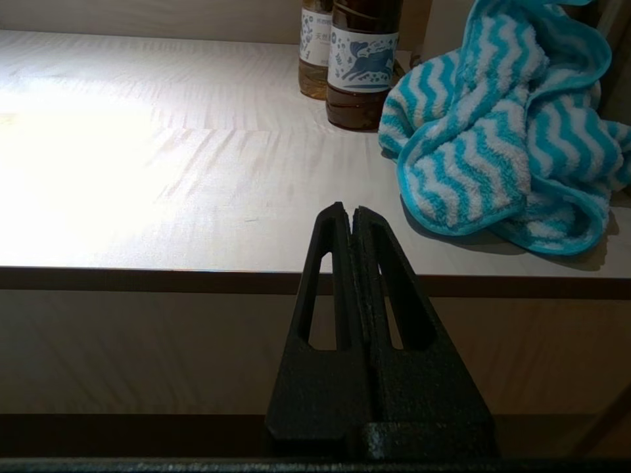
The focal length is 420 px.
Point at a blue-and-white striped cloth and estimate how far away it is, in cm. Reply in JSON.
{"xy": [516, 163], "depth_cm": 27.2}
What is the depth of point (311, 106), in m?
0.48
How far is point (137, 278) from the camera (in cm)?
26.4
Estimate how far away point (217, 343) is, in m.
0.30
